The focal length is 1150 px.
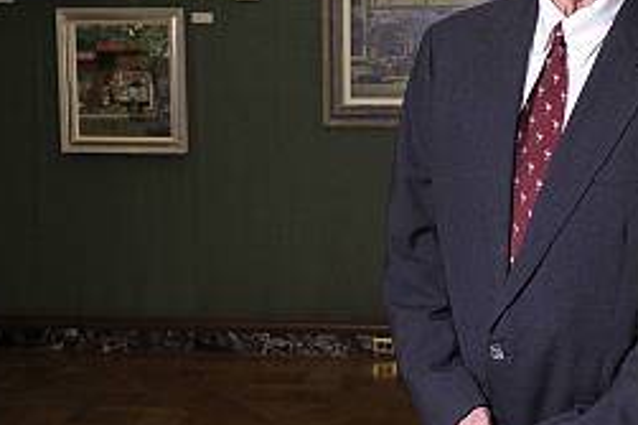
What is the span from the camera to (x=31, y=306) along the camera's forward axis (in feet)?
24.8

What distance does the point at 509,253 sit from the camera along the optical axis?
220 centimetres

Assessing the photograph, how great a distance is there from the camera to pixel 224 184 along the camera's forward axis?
723cm

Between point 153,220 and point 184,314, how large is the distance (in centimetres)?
61

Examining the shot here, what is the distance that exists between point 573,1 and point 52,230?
569cm

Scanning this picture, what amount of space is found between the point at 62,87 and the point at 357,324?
2.29 metres

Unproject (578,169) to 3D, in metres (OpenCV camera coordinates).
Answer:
(0.48, -0.08, 2.11)

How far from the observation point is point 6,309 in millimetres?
7582

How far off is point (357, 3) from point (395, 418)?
8.11 ft

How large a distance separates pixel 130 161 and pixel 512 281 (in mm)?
5392

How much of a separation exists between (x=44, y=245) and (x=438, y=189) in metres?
5.52

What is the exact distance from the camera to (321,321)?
7190 mm

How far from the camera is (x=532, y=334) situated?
7.08 ft

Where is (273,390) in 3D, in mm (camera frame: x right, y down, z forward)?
(-240, 983, 6543)

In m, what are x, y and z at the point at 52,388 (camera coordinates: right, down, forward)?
(-1.45, 0.96, 6.73)

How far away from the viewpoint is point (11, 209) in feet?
24.6

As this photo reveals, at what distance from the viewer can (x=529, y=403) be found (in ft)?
7.28

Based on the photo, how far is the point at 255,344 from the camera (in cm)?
725
